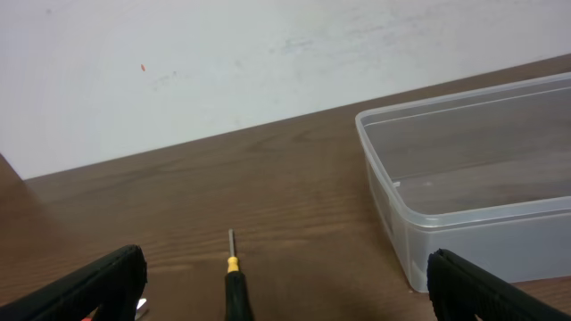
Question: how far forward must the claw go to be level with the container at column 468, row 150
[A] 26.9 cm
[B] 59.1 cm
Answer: A

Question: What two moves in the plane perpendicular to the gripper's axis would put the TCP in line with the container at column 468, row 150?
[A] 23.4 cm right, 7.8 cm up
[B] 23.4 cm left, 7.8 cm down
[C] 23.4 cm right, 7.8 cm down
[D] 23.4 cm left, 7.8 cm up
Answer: C

